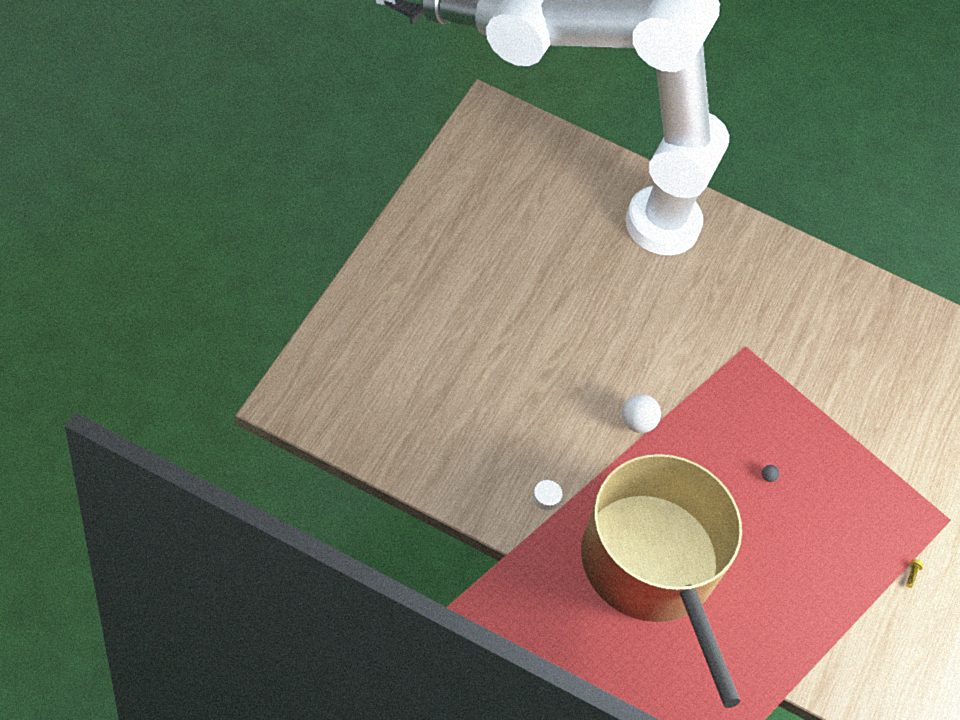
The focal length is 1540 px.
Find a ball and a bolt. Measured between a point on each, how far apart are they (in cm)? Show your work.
Ball: at (641, 413), depth ~ 220.6 cm
Bolt: at (914, 571), depth ~ 217.0 cm
Offset in the image plane ~ 44.2 cm
Depth offset = 220.6 - 217.0 = 3.6 cm
Straight-line distance = sqrt(offset in the image plane**2 + depth offset**2) = sqrt(44.2**2 + 3.6**2) = 44.3 cm
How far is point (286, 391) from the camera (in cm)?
220.9
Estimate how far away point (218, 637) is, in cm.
190.7
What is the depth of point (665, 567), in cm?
213.2
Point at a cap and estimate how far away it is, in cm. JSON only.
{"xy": [547, 495], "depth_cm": 215.6}
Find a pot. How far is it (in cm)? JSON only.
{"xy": [664, 546], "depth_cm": 215.0}
